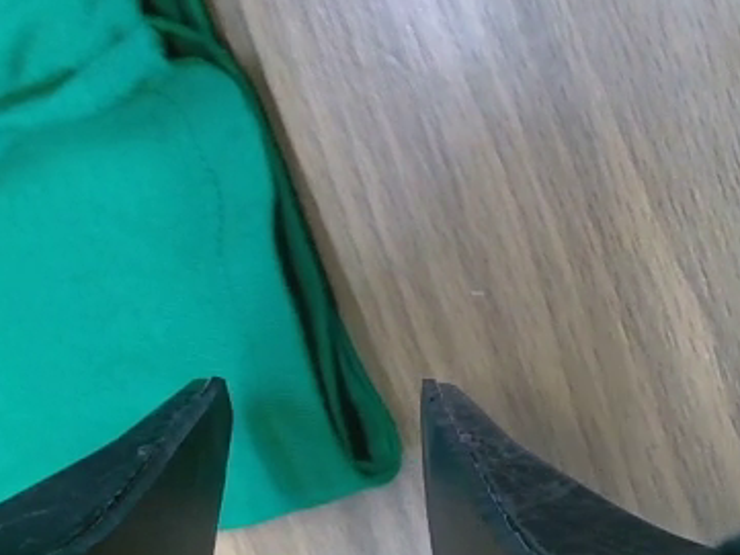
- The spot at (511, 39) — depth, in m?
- 0.145 m
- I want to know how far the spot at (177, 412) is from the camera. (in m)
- 0.122 m
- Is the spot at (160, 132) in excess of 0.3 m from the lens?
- no
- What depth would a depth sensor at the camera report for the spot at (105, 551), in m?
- 0.080 m
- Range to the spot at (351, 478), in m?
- 0.166 m
